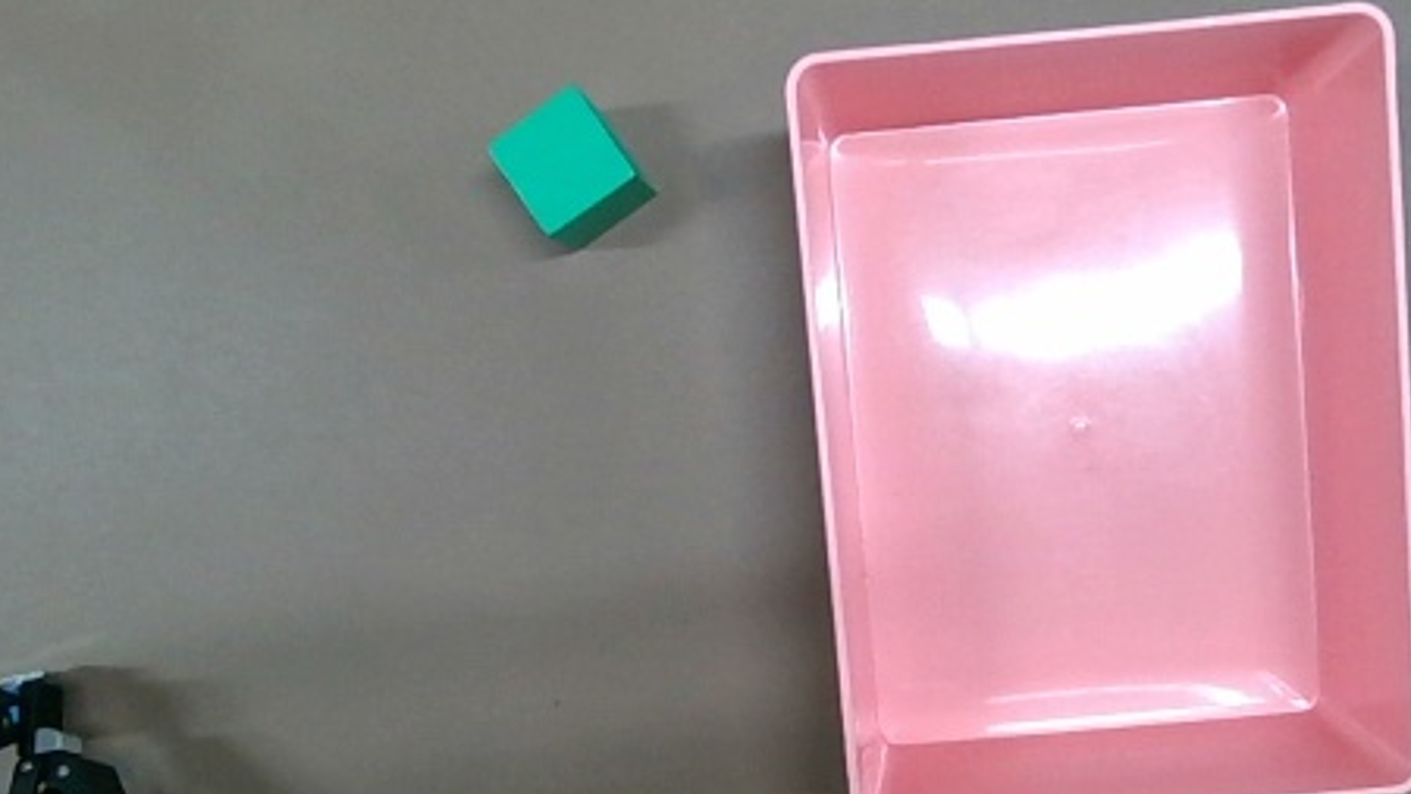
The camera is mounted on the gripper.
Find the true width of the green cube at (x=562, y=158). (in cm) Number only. 5.0
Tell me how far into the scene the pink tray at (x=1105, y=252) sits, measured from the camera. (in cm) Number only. 57.3
